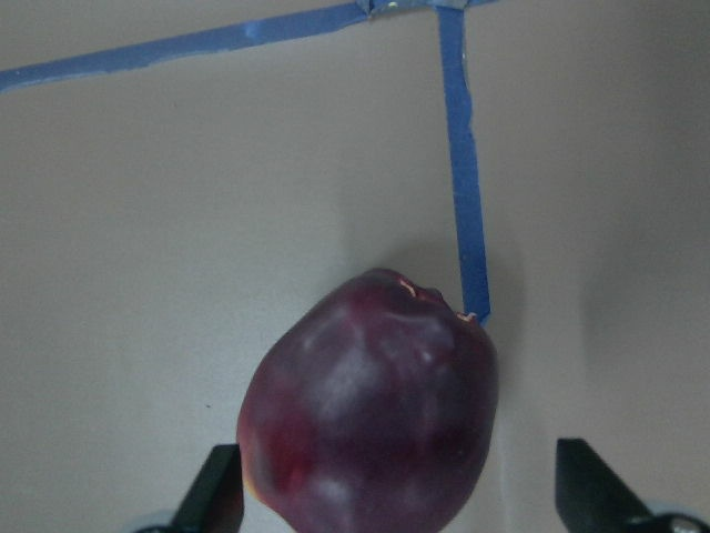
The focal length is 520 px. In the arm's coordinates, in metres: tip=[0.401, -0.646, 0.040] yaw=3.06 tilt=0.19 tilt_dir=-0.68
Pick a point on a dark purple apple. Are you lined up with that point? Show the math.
Dark purple apple: pixel (366, 422)
Spot straight below the gripper: (395, 452)
Offset right in the picture: about -0.007 m
Offset up in the picture: about 0.012 m
Picture right, in the arm's axes = (cos(yaw), sin(yaw)) = (cos(3.06), sin(3.06)) = (-0.997, 0.082)
Picture up, in the arm's axes = (-sin(yaw), cos(yaw)) = (-0.082, -0.997)
Move = offset right * picture right + offset up * picture up = -0.007 * (-0.997, 0.082) + 0.012 * (-0.082, -0.997) = (0.006, -0.013) m
Target = tip + move = (0.401, -0.646) + (0.006, -0.013) = (0.407, -0.659) m
Distance to move = sqrt(0.006^2 + (-0.013)^2) = 0.014 m
Lined up (within 0.02 m)? 0.014 < 0.02, so yes
